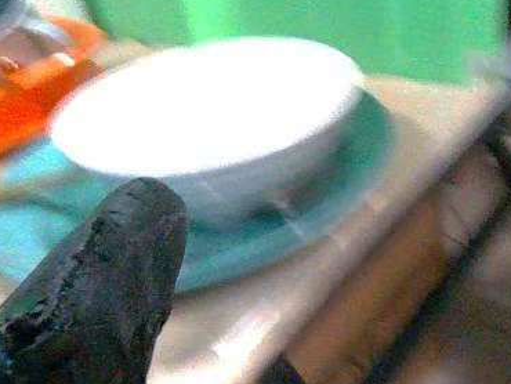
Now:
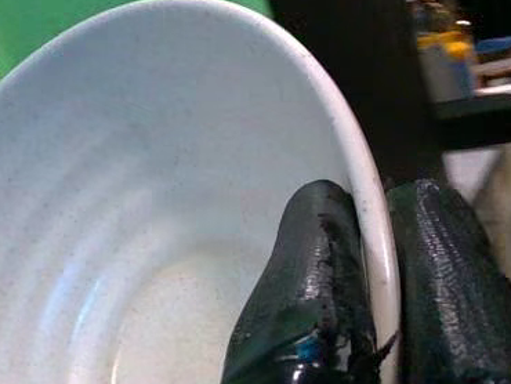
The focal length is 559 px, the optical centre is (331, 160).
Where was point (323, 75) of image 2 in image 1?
moved
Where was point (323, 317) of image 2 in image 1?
on the gripper
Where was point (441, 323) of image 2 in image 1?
on the gripper
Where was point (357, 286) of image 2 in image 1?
on the gripper
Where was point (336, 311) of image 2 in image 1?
on the gripper
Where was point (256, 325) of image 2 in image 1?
on the gripper
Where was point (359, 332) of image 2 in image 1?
on the gripper
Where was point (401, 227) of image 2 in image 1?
on the gripper
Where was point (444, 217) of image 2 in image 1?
on the gripper
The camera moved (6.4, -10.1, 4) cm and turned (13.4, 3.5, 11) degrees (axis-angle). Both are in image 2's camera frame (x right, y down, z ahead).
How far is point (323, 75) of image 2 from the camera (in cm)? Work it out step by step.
In image 1: it moved, so can't triangulate
Depth: about 9.5 cm
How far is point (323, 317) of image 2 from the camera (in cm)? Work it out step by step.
In image 1: it moves with the camera, so can't triangulate
Depth: about 6.1 cm
